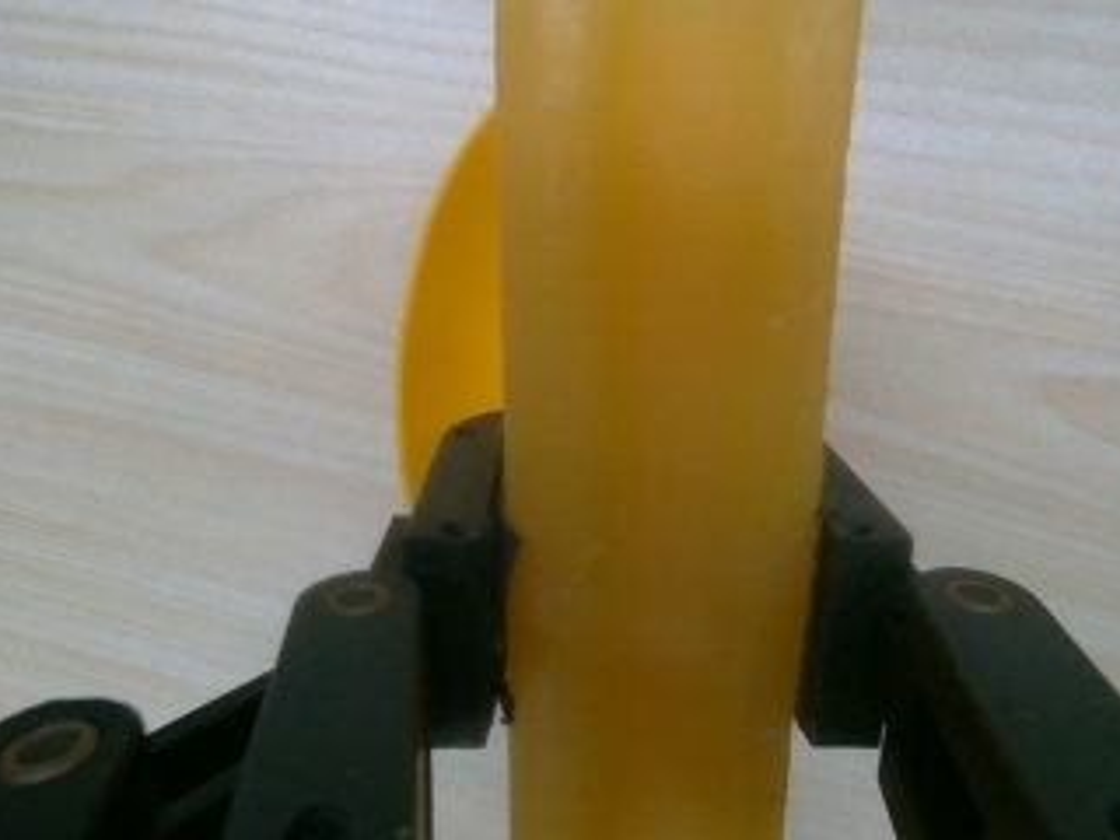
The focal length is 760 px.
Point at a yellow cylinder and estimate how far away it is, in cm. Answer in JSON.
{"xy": [673, 99], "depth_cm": 6.3}
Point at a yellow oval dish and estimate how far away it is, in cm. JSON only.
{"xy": [449, 390], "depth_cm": 16.7}
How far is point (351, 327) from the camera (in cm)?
21.4
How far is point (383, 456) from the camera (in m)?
0.22
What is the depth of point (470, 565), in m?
0.07
